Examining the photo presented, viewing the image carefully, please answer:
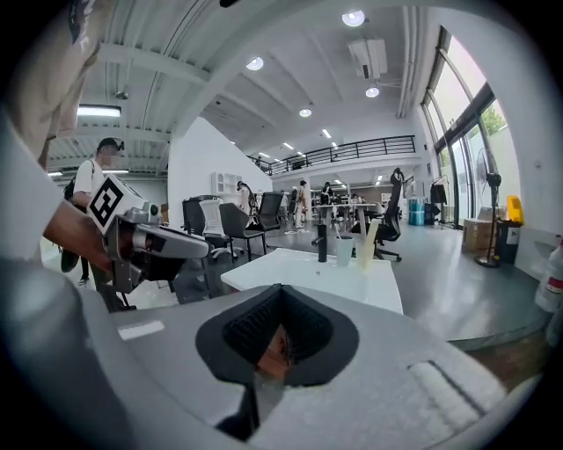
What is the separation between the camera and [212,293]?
1.197 m

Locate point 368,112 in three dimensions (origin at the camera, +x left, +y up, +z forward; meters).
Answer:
(-3.542, 4.426, 3.914)

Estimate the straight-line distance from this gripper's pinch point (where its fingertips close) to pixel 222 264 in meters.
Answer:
1.783

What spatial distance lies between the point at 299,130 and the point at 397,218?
6.203m

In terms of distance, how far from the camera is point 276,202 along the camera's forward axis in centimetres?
197.9

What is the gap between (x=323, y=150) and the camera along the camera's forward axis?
5671mm

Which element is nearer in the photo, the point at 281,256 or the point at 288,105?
the point at 281,256

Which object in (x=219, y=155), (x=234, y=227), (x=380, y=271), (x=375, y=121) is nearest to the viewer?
(x=380, y=271)

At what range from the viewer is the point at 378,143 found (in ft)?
13.601

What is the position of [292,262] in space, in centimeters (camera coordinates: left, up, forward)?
(-5.2, -18.6, 58.7)

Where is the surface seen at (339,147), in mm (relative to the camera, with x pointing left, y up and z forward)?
(-2589, 3271, 5113)

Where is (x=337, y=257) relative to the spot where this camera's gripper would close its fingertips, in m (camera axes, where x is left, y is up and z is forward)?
(-0.241, -0.099, 0.411)

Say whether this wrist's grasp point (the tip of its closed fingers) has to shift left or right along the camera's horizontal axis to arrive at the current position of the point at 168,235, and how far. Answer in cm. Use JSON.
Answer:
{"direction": "left", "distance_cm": 13.7}

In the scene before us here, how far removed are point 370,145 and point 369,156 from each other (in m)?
0.598

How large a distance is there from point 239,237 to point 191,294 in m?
0.801

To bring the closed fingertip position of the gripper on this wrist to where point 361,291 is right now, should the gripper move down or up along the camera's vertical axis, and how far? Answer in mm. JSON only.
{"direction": "down", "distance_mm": 149}

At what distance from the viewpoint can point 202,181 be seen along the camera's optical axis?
2.985 meters

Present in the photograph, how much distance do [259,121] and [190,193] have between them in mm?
5342

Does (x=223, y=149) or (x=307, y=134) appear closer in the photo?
(x=223, y=149)

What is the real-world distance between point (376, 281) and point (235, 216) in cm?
133.1

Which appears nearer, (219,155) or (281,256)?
(281,256)

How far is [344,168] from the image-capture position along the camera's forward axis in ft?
16.314

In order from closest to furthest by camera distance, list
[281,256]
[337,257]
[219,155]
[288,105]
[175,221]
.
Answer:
[337,257]
[281,256]
[175,221]
[219,155]
[288,105]

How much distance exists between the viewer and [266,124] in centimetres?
589.8

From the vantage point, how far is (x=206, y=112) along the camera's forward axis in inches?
176.96

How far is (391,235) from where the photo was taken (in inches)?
47.95

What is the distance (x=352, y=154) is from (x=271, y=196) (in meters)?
5.046
